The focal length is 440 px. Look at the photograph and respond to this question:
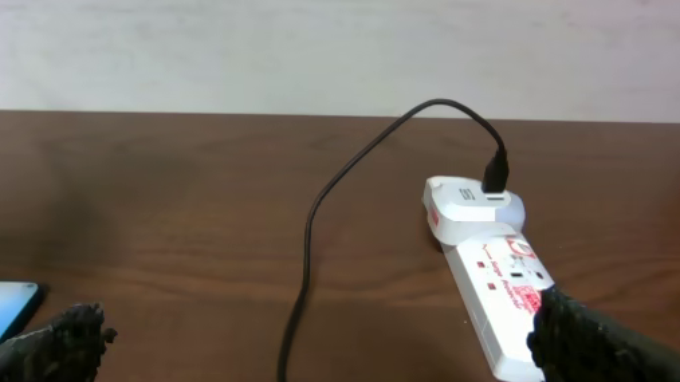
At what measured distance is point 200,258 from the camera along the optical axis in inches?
13.79

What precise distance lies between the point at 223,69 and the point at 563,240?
43.9 centimetres

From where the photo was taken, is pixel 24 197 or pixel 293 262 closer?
pixel 293 262

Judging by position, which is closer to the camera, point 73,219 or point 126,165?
point 73,219

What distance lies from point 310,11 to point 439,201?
31.5cm

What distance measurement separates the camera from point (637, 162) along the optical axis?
53.7cm

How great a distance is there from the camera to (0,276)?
12.51 inches

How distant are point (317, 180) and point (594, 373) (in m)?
0.391

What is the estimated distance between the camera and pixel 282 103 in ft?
1.952

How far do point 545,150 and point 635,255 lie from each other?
0.624ft

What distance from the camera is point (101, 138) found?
20.42 inches

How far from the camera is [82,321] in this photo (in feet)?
0.280

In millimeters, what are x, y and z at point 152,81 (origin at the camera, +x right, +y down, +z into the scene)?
(-255, -149, 567)

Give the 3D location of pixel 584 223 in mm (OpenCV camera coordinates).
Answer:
(228, 30, 426)

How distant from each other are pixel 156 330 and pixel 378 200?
23.7 centimetres

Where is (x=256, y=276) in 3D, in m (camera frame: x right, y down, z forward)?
(-0.065, 0.067, 0.337)

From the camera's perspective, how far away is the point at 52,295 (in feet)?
1.004

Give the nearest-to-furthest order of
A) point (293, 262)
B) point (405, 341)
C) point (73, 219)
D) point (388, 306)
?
point (405, 341) < point (388, 306) < point (293, 262) < point (73, 219)

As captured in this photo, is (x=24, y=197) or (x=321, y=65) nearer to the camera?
(x=24, y=197)

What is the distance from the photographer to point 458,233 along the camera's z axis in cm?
34.4

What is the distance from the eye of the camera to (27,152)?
48.3cm

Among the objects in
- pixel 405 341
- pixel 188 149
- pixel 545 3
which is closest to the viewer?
pixel 405 341
